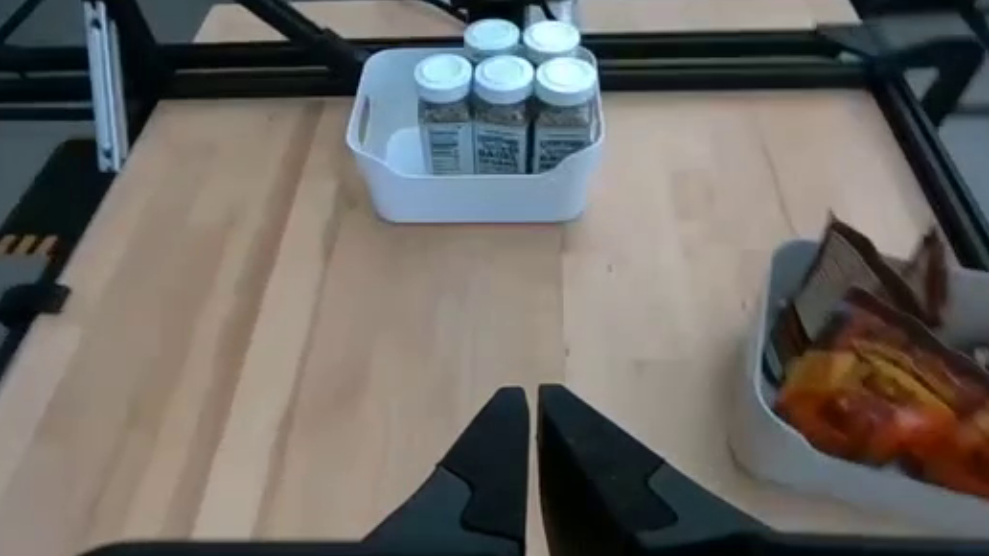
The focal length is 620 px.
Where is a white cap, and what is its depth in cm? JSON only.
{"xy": [445, 69], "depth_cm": 46.8}
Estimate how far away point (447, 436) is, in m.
0.413
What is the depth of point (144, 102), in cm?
64.2
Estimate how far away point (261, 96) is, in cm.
64.6
